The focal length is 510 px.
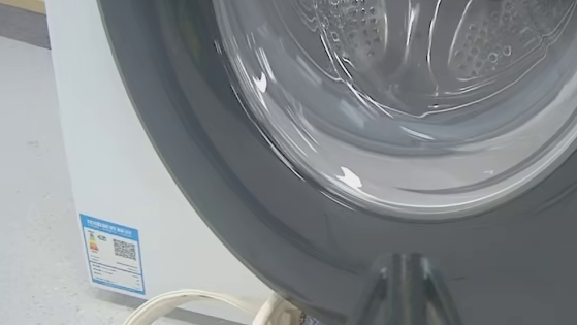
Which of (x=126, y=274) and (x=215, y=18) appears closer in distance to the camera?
(x=215, y=18)

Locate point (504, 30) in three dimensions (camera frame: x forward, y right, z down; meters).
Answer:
(0.405, 0.176, -0.111)

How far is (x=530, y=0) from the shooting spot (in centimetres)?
38.4

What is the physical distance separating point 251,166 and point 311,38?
0.125m

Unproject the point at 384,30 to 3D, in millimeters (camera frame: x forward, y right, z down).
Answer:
(450, 83, -115)

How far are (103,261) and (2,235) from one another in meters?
0.240

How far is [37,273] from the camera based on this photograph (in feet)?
2.574

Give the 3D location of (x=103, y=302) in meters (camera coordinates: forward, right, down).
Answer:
(0.746, -0.242, 0.191)

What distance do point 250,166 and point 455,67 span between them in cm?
20.2

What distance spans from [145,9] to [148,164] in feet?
0.612

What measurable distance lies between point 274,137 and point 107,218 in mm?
269

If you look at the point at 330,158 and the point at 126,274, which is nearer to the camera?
the point at 330,158

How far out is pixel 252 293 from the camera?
639 millimetres

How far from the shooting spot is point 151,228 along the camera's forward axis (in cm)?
63.3

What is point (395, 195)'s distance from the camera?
0.442m

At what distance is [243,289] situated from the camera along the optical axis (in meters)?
0.641

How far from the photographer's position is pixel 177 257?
2.122 feet

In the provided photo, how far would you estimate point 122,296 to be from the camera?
755 mm

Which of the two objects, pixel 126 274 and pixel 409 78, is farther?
pixel 126 274

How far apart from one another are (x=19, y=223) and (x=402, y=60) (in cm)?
67.3

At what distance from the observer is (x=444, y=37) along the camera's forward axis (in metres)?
0.434
